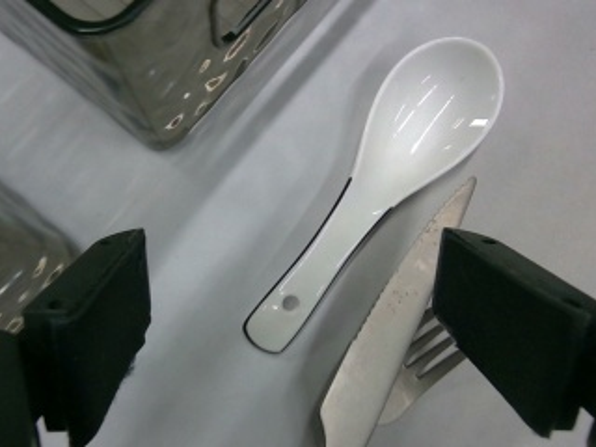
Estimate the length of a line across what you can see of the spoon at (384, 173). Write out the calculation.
Real size ≈ 13.5 cm
Edge pixels: (257, 344), (481, 46)
Apparent size = √((481 - 257)² + (344 - 46)²) = 373 px
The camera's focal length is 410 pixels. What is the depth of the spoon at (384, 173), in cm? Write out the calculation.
Distance from the camera = focal length · real size / apparent size = 410 · 13.5 / 373 = 14.8 cm
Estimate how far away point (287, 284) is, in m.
0.143
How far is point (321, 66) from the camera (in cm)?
16.7
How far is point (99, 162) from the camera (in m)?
0.157
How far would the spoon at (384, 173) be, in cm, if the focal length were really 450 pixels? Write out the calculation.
Distance from the camera = focal length · real size / apparent size = 450 · 13.5 / 373 = 16.3 cm
